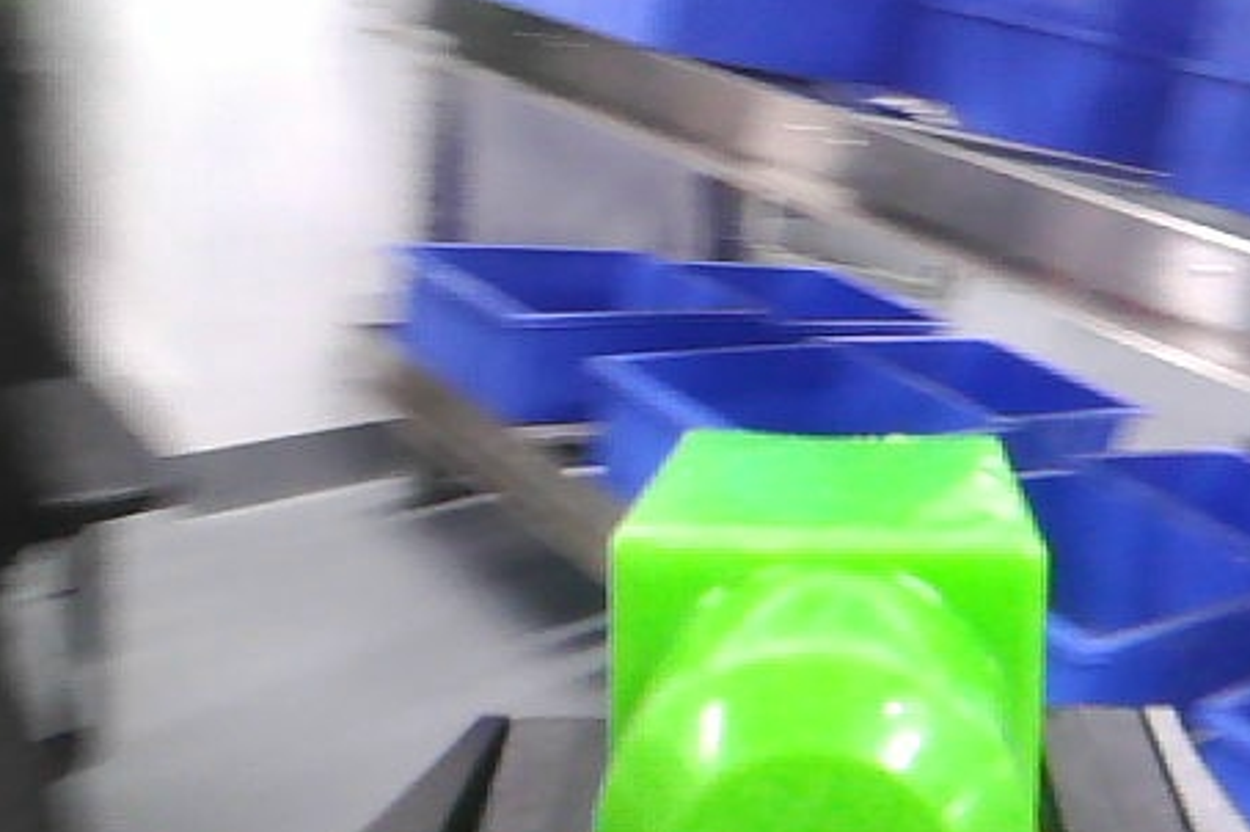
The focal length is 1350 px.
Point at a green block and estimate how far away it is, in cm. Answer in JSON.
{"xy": [824, 612], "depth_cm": 9.1}
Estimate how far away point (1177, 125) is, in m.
1.64
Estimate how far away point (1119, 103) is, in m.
1.74
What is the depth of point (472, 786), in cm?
10.1
